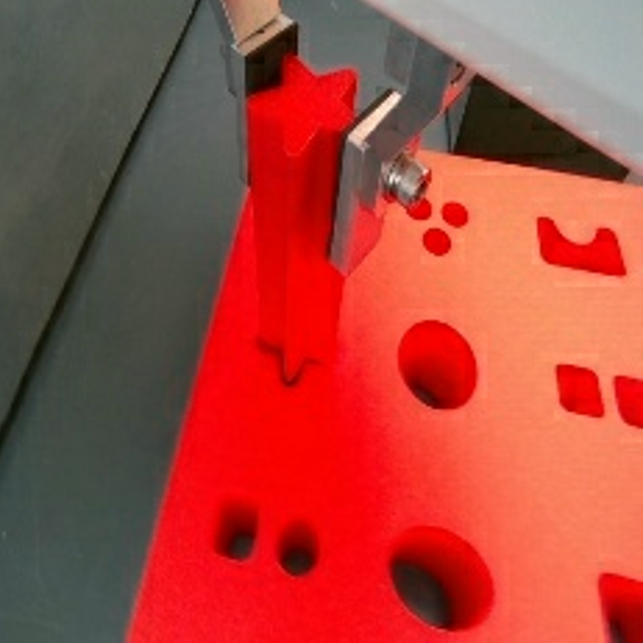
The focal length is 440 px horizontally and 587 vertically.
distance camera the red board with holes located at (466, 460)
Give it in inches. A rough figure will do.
I'd say 7 inches.

